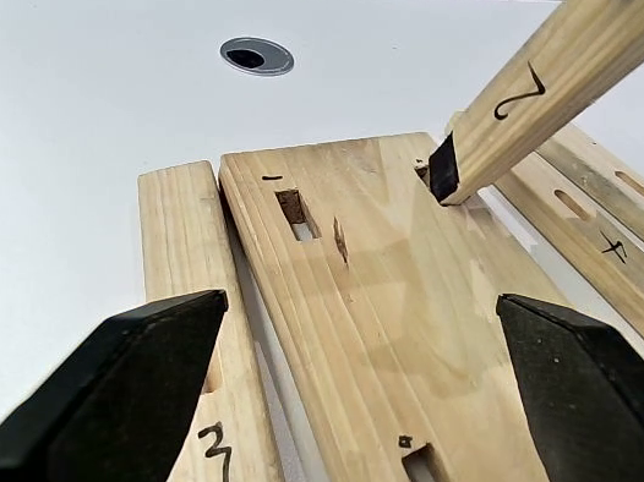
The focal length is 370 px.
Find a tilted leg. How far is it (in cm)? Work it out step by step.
Location: (568, 60)
Endpoints: (550, 13), (609, 88)
Size in pixels = √((609 − 550)² + (88 − 13)²) = 95 px
Real size ≈ 4.1 cm
Distance from the camera = focal length × real size / size in pixels = 370 × 4.1 / 95 = 16.0 cm
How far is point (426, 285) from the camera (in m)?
0.176
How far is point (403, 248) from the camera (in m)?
0.187
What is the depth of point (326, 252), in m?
0.176
